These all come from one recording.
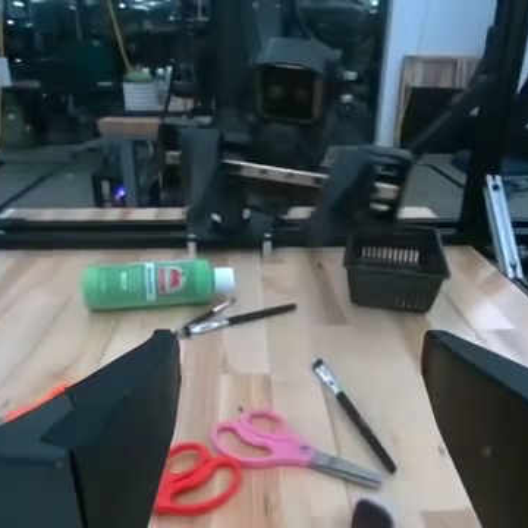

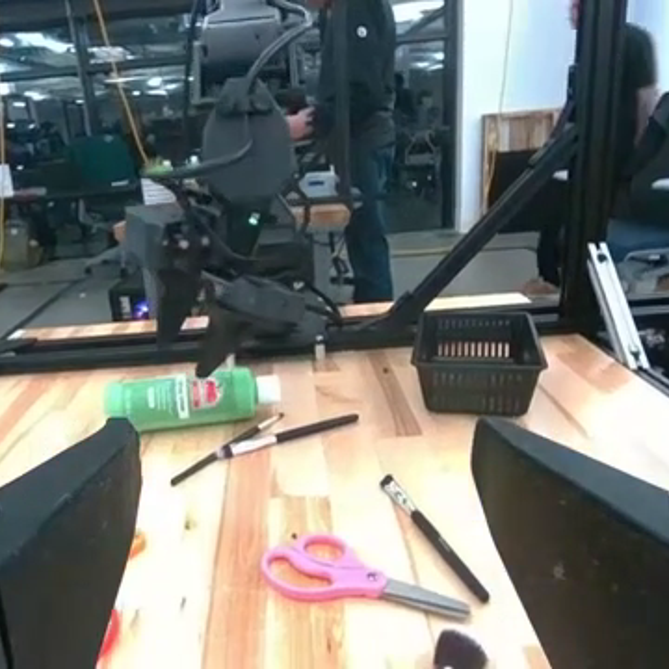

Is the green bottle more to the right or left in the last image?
left
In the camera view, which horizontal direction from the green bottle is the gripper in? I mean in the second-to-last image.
right
